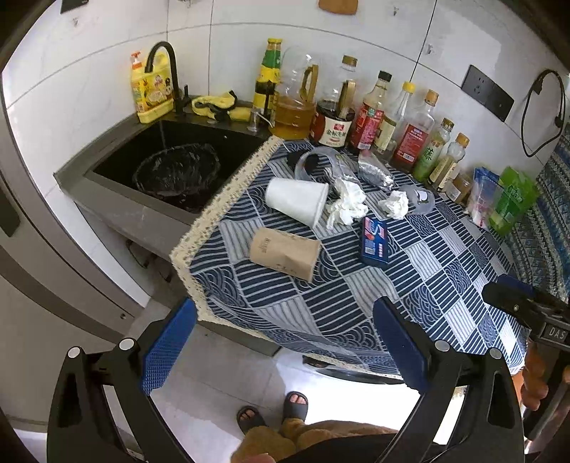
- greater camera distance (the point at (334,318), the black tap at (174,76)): The black tap at (174,76).
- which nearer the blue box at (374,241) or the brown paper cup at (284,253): The brown paper cup.
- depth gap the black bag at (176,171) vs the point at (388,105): 17.9 cm.
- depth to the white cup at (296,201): 33.7 cm.
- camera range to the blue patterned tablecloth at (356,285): 31.9 cm.
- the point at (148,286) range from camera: 91.8 cm.
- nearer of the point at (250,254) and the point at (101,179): The point at (250,254).
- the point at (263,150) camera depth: 49.3 cm.
